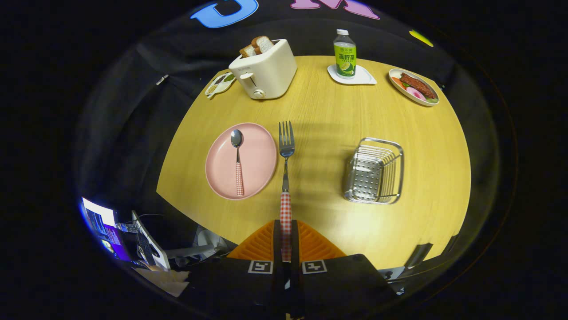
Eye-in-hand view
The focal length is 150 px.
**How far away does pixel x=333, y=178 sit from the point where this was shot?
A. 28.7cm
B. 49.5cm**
A

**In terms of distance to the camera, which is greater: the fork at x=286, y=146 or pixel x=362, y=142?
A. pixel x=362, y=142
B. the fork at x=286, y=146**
A

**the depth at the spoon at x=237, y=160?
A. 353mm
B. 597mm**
A

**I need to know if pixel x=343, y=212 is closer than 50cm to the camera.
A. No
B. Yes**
B

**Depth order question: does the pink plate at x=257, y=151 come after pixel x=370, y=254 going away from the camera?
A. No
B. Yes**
B

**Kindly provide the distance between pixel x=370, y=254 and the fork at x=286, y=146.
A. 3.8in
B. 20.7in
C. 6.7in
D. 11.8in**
D

